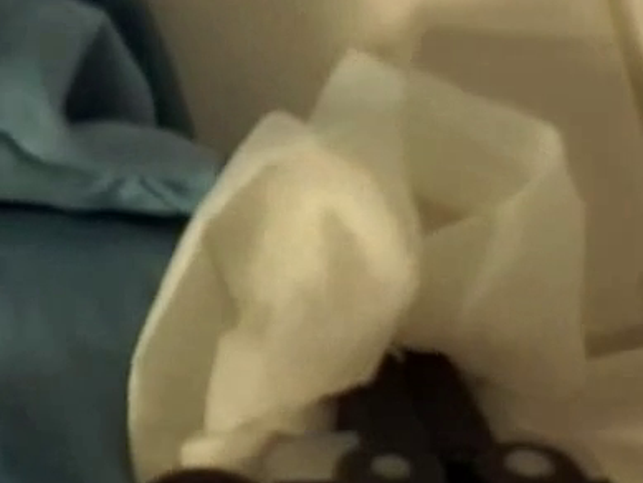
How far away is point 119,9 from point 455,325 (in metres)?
0.063

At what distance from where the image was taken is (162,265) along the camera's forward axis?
0.501 feet

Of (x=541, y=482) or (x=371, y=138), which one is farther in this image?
(x=371, y=138)

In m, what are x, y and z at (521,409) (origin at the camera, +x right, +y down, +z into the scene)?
(0.026, 0.023, 0.167)

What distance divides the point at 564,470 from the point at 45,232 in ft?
0.220

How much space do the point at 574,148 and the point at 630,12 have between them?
19 millimetres

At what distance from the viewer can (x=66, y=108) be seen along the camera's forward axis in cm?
14.3

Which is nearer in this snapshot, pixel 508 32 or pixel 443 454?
pixel 443 454

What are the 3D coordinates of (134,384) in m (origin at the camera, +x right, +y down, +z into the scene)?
(-0.023, 0.018, 0.150)

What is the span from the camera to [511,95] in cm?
16.7

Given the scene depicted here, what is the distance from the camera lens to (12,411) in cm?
14.4

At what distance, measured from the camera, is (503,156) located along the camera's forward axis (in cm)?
15.4

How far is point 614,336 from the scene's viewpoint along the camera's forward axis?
0.553 ft

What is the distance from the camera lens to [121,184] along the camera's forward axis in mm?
142

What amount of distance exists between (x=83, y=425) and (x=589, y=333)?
7.0 centimetres

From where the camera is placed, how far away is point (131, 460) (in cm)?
15.0

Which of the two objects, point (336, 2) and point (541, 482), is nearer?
point (541, 482)

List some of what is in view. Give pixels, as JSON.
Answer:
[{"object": "crumpled white tissue", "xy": [298, 275]}]
